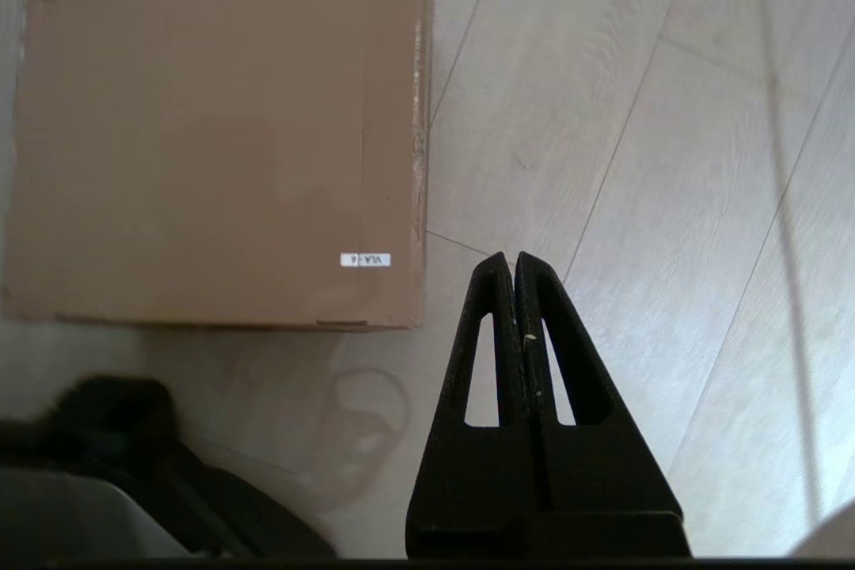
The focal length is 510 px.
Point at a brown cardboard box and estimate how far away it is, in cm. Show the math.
Location: (219, 172)
Edges: (17, 153), (425, 165)
Size in pixels = √((425 − 17)² + (165 − 153)²) = 408 px
Actual size ≈ 35.3 cm
Distance = focal length × actual size ÷ size in pixels = 510 × 35.3 ÷ 408 = 44.1 cm
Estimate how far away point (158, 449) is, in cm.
39.8
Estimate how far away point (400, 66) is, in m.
0.432
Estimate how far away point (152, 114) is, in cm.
43.7
